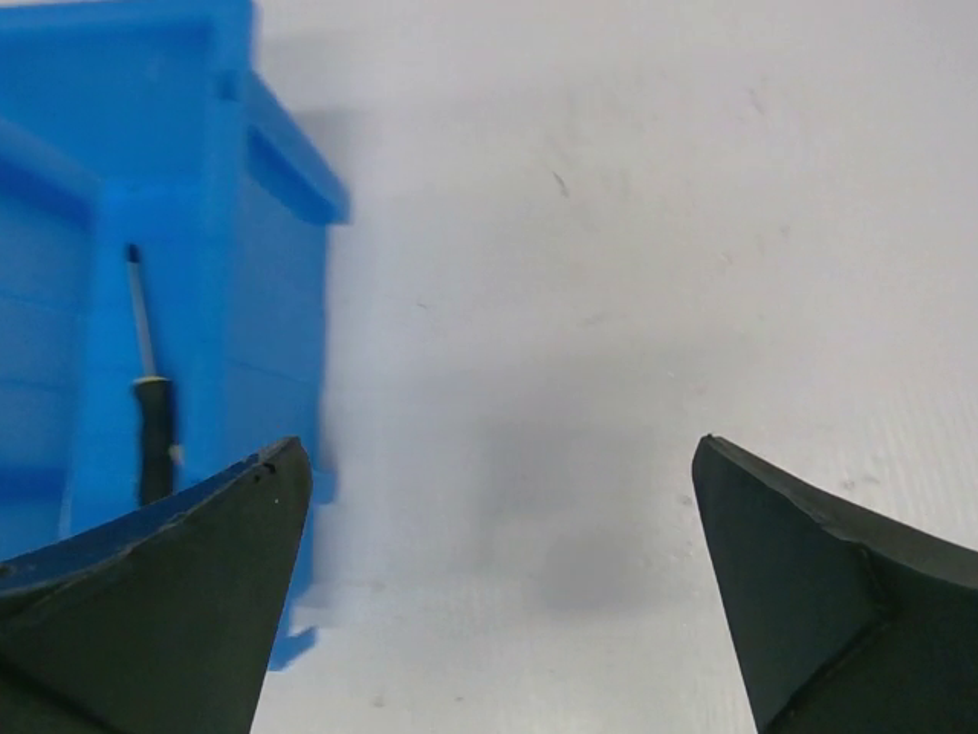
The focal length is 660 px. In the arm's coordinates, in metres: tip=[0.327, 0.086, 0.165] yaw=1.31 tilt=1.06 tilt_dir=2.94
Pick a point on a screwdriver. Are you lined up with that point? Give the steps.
Screwdriver: at (155, 393)
Where the gripper would land if lowered straight down: (547, 471)
Error right in the picture: about -0.186 m
Error up in the picture: about 0.038 m
Picture right, in the arm's axes = (cos(yaw), sin(yaw)) = (cos(1.31), sin(1.31)) = (0.258, 0.966)
Picture up, in the arm's axes = (-sin(yaw), cos(yaw)) = (-0.966, 0.258)
Move = error right * picture right + error up * picture up = -0.186 * (0.258, 0.966) + 0.038 * (-0.966, 0.258) = (-0.085, -0.170) m
Goal = tip + move = (0.327, 0.086) + (-0.085, -0.170) = (0.242, -0.084) m
Distance to move = sqrt((-0.085)^2 + (-0.170)^2) = 0.190 m
Lined up (within 0.02 m)? 0.190 >= 0.02, so no
